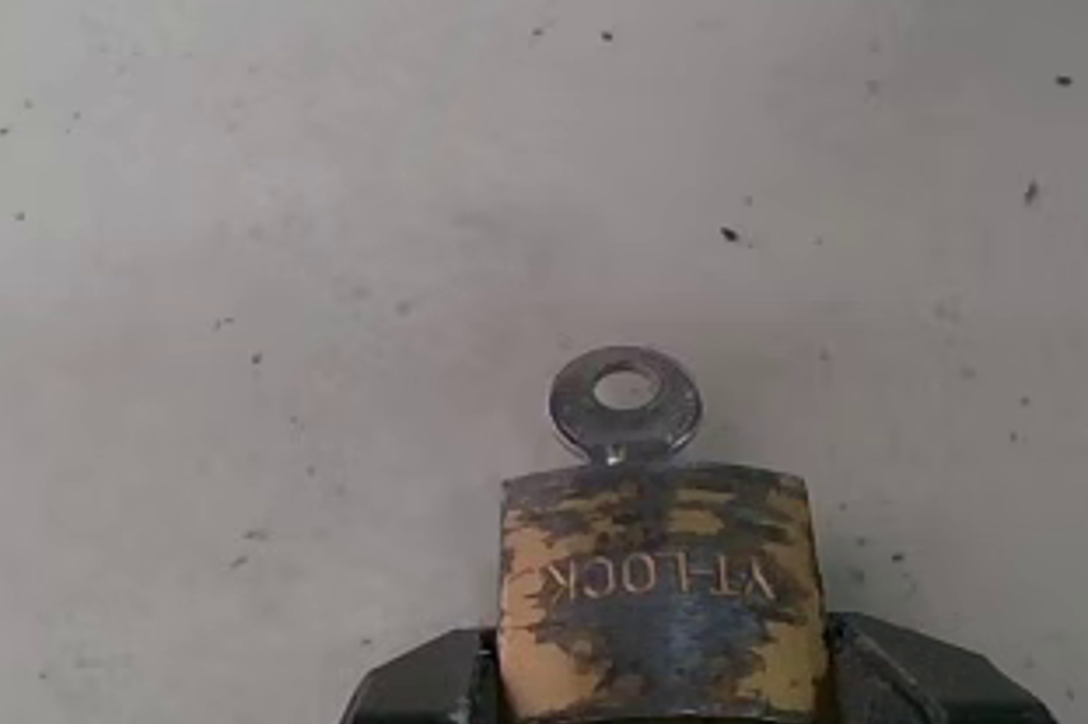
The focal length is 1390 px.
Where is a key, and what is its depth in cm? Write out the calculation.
Pixel: (627, 400)
Opposite edges: (550, 405), (701, 405)
Apparent size = 701 − 550 = 151 px
Actual size ≈ 1.2 cm
Depth = focal length × actual size ÷ apparent size = 1390 × 1.2 ÷ 151 = 11.0 cm
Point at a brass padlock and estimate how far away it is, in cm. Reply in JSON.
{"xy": [662, 599], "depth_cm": 9.2}
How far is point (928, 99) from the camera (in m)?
0.142
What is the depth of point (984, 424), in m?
0.119
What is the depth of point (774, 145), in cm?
13.8
